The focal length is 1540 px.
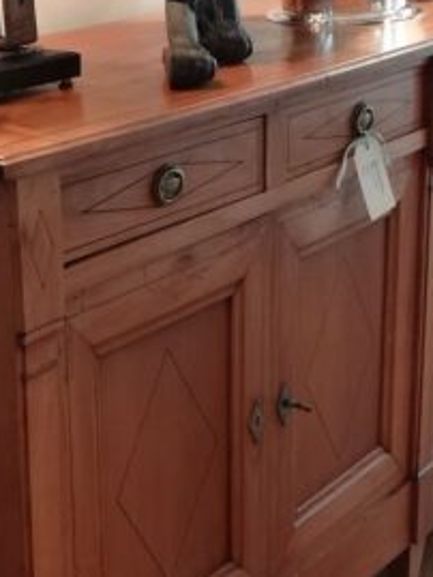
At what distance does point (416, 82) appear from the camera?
2.14m

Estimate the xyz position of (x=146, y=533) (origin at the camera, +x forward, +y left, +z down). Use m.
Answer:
(1.74, 0.08, 0.28)

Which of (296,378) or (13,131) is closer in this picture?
(13,131)

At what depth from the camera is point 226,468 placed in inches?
73.3

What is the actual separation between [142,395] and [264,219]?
0.94 feet

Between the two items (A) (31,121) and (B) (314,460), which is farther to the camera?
(B) (314,460)

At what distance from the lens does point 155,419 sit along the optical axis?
1.71 metres

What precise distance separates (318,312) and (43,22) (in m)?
0.55

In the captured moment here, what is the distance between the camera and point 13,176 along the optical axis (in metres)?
1.40

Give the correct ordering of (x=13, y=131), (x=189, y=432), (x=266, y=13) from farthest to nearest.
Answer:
1. (x=266, y=13)
2. (x=189, y=432)
3. (x=13, y=131)

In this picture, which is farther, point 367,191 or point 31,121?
point 367,191

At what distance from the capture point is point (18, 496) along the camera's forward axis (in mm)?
1516

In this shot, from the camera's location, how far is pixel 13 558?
5.05 ft

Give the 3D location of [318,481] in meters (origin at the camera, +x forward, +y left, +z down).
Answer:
(2.09, -0.14, 0.26)

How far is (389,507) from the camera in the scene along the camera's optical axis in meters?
2.27

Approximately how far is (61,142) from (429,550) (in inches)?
54.5

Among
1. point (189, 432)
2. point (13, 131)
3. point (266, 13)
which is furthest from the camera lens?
point (266, 13)

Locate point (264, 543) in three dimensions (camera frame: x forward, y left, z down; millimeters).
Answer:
(1951, -61, 324)

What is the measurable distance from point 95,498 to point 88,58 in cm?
58

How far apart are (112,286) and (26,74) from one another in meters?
0.26

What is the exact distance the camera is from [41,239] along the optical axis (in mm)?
1459

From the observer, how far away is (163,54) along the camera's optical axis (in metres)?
1.85

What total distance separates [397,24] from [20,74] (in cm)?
77
